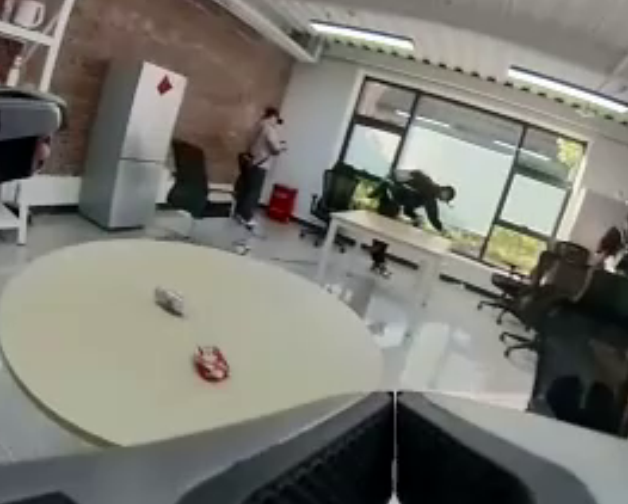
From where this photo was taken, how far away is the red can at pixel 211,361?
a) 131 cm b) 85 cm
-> b) 85 cm
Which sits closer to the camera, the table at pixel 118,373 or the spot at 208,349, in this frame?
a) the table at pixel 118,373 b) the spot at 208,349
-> a) the table at pixel 118,373
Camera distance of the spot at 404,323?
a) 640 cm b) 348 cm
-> b) 348 cm
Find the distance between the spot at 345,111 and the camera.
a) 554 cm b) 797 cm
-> a) 554 cm
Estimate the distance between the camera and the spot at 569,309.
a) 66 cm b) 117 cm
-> b) 117 cm
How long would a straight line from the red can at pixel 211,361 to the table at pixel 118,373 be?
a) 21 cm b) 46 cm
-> a) 21 cm
